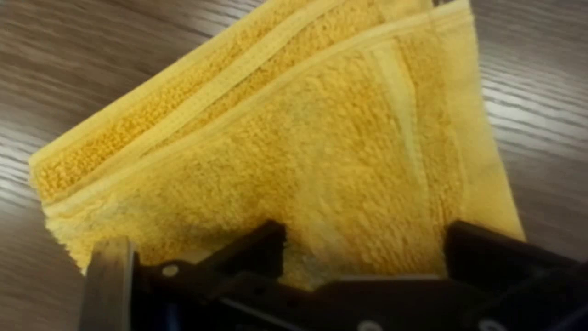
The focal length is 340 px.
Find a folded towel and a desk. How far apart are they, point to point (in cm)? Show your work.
Folded towel: at (349, 151), depth ~ 13.0 cm
Desk: at (542, 114), depth ~ 13.3 cm
Gap in the image plane ~ 7.8 cm
Depth gap = 13.3 - 13.0 = 0.3 cm
Straight-line distance = sqrt(gap in the image plane**2 + depth gap**2) = sqrt(7.8**2 + 0.3**2) = 7.8 cm
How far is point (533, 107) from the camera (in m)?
0.13
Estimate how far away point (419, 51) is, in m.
0.13
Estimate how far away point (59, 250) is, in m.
0.14
